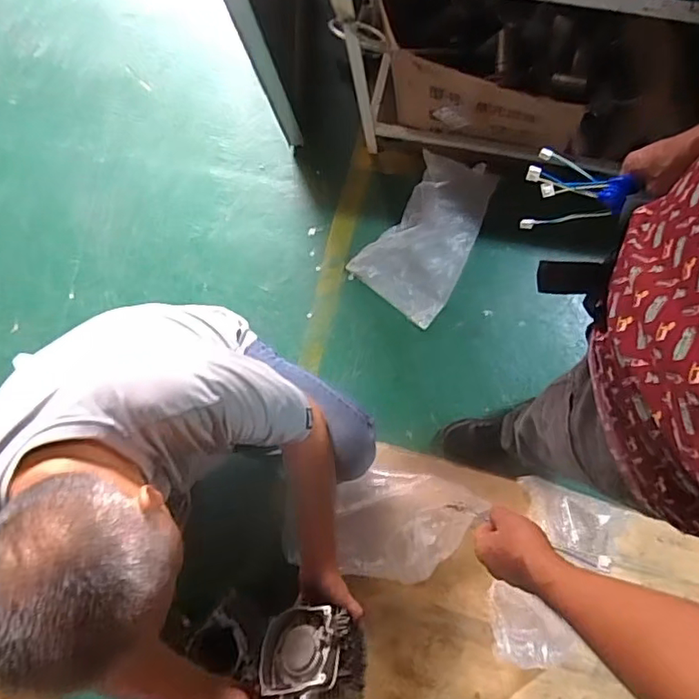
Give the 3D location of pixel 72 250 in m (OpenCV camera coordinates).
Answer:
(-0.814, -0.309, 1.678)

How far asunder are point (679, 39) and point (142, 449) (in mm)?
1527

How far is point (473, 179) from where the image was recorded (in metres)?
1.449

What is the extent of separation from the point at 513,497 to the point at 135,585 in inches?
34.80

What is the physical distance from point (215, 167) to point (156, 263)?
35.0cm

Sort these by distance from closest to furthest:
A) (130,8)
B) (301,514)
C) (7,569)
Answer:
(7,569), (301,514), (130,8)

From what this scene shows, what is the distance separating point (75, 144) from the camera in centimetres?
172.9

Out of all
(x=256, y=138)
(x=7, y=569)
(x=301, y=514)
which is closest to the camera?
(x=7, y=569)

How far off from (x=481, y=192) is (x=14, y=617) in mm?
1338

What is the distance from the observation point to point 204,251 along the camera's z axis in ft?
5.296

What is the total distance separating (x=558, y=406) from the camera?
0.725 meters

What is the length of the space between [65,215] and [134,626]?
1471 millimetres

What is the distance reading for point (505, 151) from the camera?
140.4 centimetres

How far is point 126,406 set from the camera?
0.720 meters

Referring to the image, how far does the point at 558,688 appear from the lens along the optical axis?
1.141 meters

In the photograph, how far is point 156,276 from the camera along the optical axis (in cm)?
159.6

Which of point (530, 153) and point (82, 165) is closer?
point (530, 153)

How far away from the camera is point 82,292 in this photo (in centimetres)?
164.3

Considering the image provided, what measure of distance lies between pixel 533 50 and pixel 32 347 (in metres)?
1.573

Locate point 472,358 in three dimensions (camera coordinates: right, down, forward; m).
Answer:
(0.347, 0.018, 1.458)

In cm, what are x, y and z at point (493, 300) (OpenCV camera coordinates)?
(41.3, -14.5, 147.2)

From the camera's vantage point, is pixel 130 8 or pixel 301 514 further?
pixel 130 8
